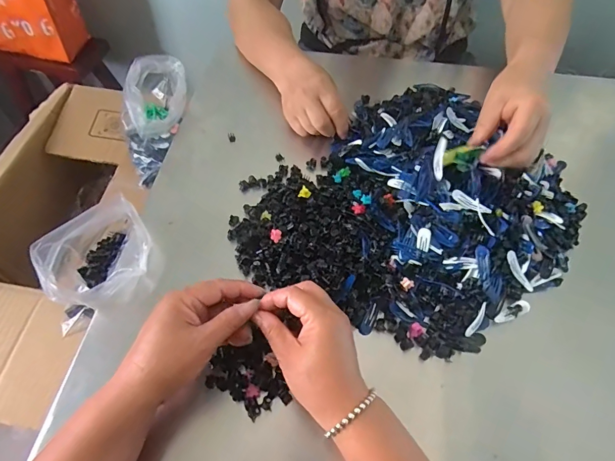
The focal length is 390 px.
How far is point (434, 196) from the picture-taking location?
45.8cm

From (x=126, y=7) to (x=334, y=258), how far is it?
145.6cm

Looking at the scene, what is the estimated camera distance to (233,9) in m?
0.692

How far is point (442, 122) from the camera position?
21.15 inches

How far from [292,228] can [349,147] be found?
148 mm

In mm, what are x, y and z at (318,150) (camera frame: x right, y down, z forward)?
(16, -116, 563)

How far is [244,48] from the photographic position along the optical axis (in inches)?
26.50

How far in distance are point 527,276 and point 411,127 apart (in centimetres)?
23.7

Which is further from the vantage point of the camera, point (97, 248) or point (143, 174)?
point (143, 174)

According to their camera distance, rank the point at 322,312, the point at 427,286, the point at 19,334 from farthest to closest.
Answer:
1. the point at 19,334
2. the point at 427,286
3. the point at 322,312

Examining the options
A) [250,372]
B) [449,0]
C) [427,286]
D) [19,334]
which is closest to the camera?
[250,372]

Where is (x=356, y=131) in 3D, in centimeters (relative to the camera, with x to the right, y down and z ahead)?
(6.9, -14.0, 55.6)

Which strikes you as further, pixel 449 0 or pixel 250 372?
pixel 449 0

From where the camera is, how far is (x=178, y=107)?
22.57 inches

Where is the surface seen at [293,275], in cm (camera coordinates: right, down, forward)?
(-1.5, 4.9, 42.4)

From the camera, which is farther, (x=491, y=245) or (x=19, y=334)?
(x=19, y=334)

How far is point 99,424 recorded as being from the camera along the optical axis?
291 millimetres

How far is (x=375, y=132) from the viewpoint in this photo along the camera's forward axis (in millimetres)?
524

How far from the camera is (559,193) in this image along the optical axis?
0.499 m

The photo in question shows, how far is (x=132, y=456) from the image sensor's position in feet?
0.997

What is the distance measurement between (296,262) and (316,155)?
0.200 meters

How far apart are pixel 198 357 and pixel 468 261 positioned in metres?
0.293

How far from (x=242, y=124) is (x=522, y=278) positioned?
410mm
